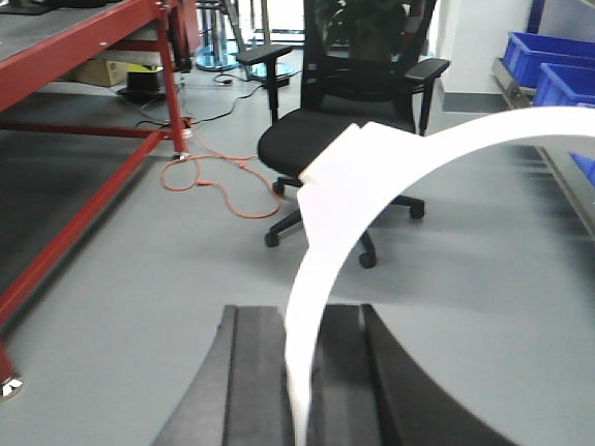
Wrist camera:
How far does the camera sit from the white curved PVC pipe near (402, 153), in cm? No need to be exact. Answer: 10 centimetres.
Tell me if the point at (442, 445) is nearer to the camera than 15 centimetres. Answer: Yes.
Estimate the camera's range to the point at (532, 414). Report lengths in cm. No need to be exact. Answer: 135 centimetres.
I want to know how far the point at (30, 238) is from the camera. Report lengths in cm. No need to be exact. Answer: 199 centimetres.
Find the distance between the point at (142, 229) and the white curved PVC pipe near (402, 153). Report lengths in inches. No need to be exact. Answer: 81 inches.
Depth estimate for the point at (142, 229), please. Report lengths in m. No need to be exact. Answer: 2.07 metres.
